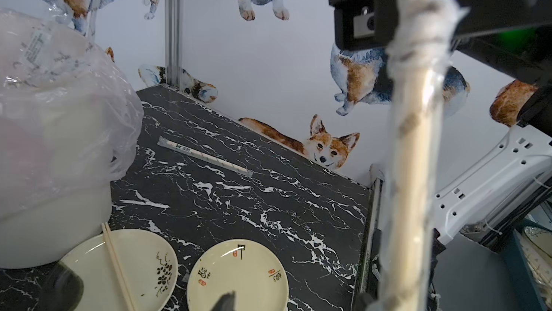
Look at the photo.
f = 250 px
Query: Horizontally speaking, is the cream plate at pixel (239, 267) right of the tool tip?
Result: No.
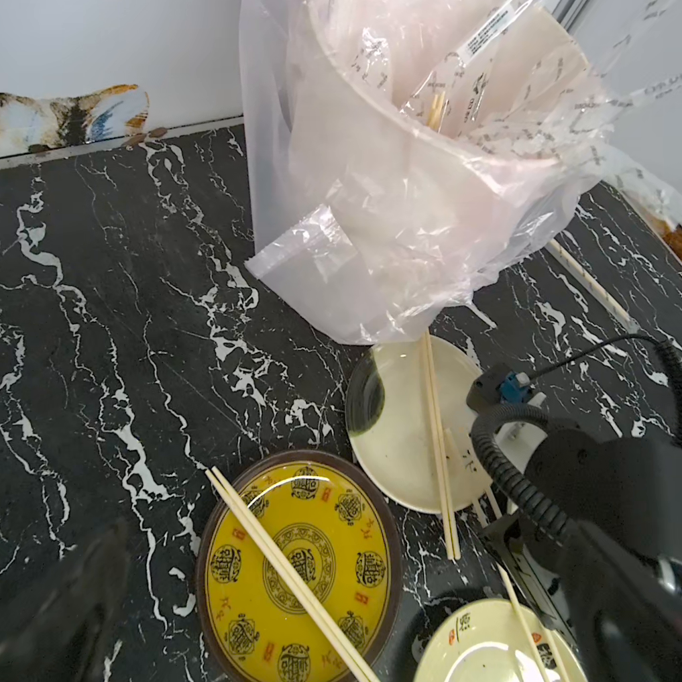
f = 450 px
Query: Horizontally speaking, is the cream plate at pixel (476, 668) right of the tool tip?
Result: Yes.
